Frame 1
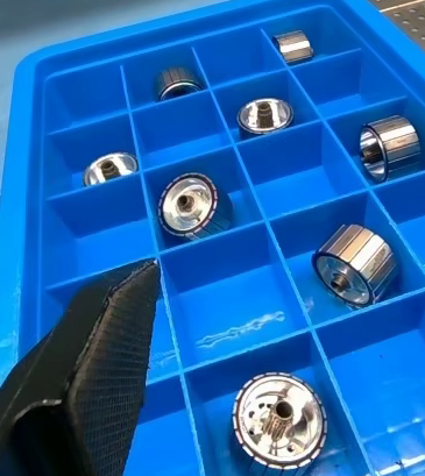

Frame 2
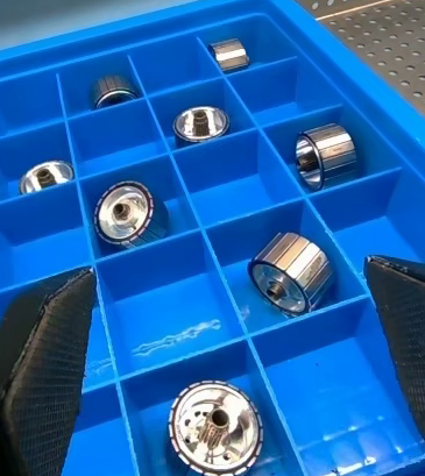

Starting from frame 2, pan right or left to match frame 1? left
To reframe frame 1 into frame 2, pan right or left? right
